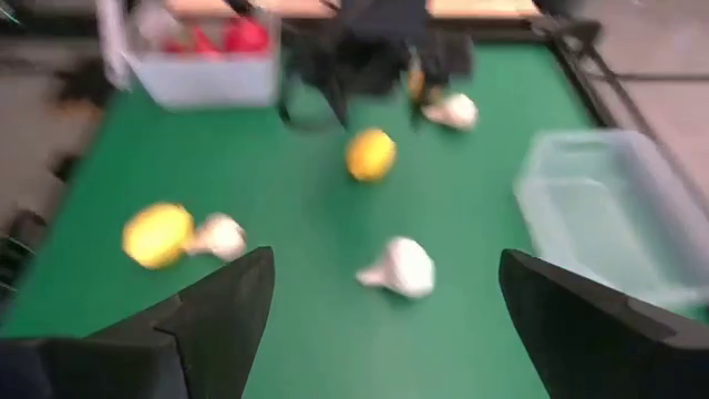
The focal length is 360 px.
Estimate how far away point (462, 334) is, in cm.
35.8
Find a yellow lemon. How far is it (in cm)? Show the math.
Location: (158, 231)
Edges: (138, 214), (180, 255)
Size in the image = √((180 - 138)² + (255 - 214)²) = 59 px
Actual size ≈ 5.9 cm
Depth = focal length · actual size / size in the image = 360 · 5.9 / 59 = 36.0 cm
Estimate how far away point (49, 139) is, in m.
0.478
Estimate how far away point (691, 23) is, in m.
2.358
